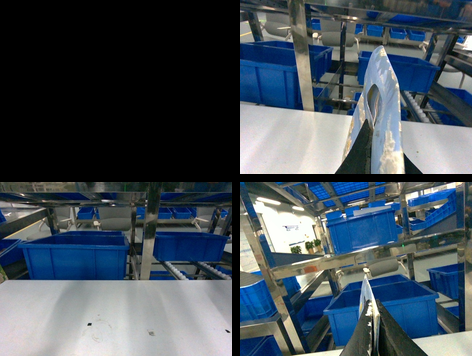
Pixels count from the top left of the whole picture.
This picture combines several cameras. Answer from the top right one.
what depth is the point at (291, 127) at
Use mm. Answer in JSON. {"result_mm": 420}
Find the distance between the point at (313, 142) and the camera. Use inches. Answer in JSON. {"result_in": 15.3}
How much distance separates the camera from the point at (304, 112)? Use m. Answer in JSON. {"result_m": 0.468}
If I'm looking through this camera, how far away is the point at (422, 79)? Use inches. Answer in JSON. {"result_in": 34.3}
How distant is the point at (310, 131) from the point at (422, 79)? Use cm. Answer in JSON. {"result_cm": 71.5}
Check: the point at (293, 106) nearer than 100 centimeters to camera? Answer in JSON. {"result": true}
